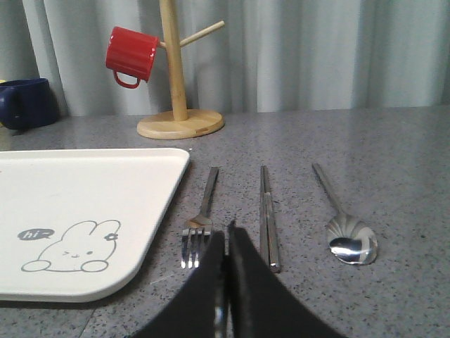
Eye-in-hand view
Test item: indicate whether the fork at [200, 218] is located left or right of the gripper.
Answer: left
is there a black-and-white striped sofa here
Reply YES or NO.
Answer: NO
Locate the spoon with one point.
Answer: [344, 224]
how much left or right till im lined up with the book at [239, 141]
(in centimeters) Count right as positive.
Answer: Book not found
